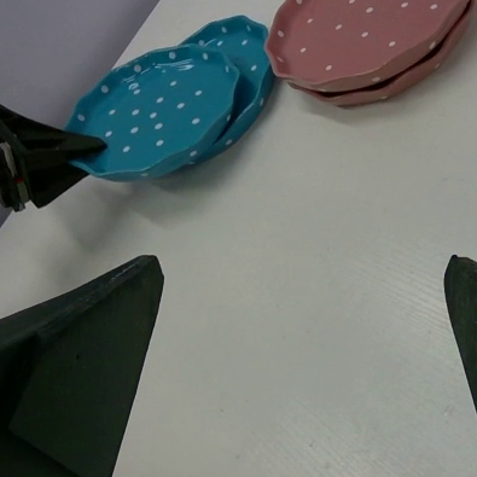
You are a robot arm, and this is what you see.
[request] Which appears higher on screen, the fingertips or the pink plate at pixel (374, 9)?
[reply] the pink plate at pixel (374, 9)
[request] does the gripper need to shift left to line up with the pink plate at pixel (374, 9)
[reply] no
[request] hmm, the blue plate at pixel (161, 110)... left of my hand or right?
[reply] left
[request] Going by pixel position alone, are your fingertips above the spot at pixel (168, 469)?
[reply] yes
